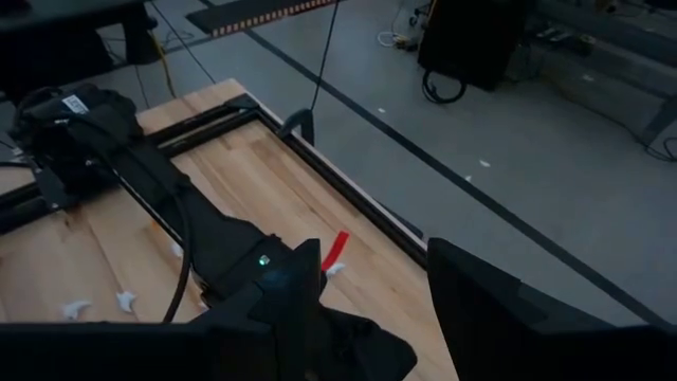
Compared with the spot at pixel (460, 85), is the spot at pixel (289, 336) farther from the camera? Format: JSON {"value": false}
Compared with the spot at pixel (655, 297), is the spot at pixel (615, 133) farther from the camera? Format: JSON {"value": true}
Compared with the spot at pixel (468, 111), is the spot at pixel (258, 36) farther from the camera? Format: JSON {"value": true}
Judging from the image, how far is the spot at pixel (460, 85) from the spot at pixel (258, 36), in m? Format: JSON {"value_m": 1.68}
